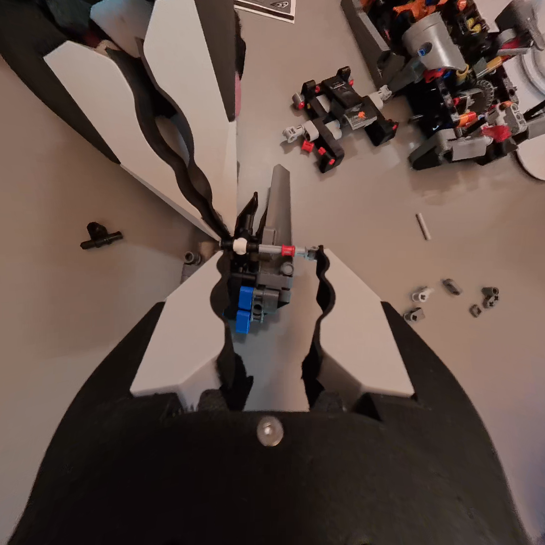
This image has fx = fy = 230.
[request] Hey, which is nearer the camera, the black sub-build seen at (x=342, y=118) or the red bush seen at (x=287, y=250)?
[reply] The red bush
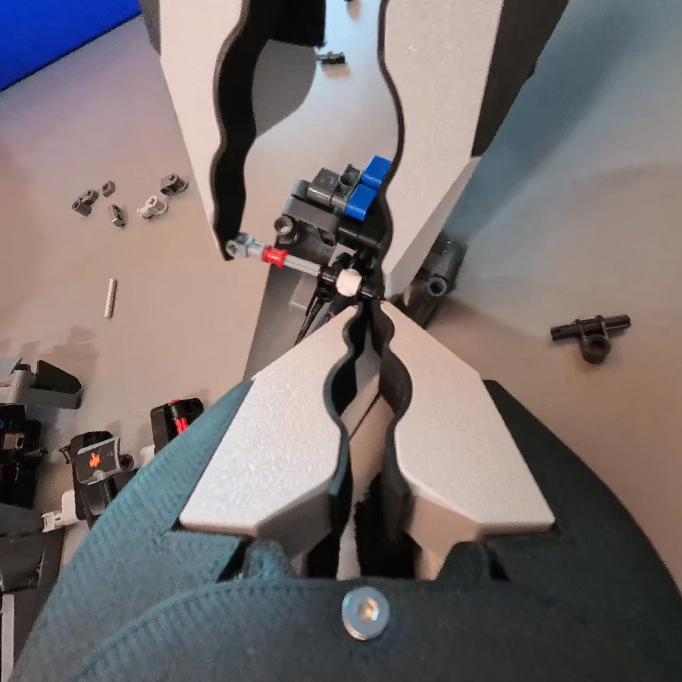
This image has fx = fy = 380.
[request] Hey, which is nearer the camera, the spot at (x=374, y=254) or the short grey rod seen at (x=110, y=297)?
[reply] The spot at (x=374, y=254)
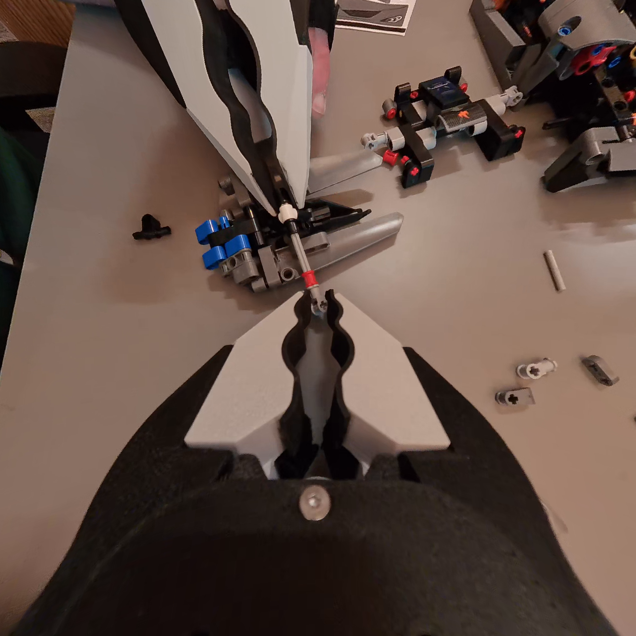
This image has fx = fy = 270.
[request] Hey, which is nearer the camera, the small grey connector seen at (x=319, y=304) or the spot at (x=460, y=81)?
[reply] The small grey connector seen at (x=319, y=304)
